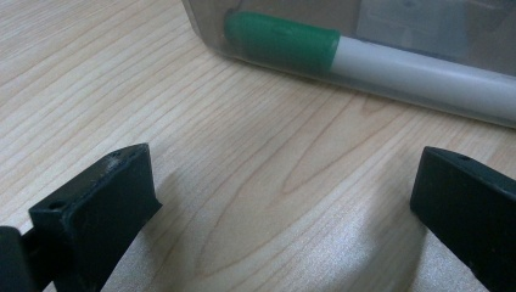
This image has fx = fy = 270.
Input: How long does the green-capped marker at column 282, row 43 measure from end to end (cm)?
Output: 4.7 cm
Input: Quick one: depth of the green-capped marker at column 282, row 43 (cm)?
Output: 10.6 cm
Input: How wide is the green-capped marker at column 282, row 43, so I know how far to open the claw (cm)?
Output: 1.8 cm
